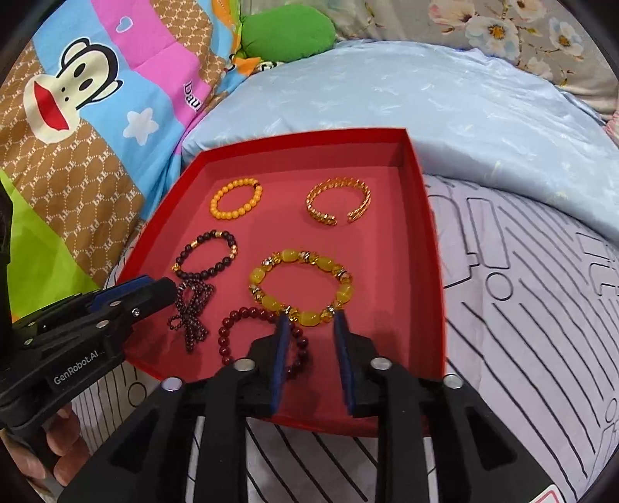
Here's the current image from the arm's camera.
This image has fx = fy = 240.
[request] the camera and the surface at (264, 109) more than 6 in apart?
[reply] Yes.
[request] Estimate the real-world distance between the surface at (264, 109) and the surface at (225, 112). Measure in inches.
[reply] About 4.0 in.
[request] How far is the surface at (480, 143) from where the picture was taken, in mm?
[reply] About 189 mm.
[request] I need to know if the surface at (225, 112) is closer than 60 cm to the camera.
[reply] Yes.
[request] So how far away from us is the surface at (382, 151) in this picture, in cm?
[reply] About 22.0 cm.
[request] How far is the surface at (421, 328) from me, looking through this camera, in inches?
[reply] About 5.0 in.
